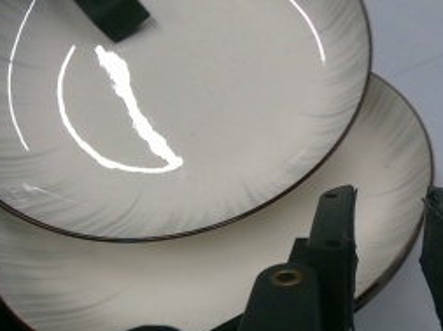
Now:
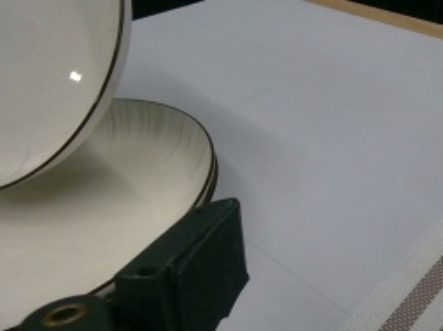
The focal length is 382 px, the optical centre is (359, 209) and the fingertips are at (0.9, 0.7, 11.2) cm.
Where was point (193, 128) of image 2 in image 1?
[409, 122]
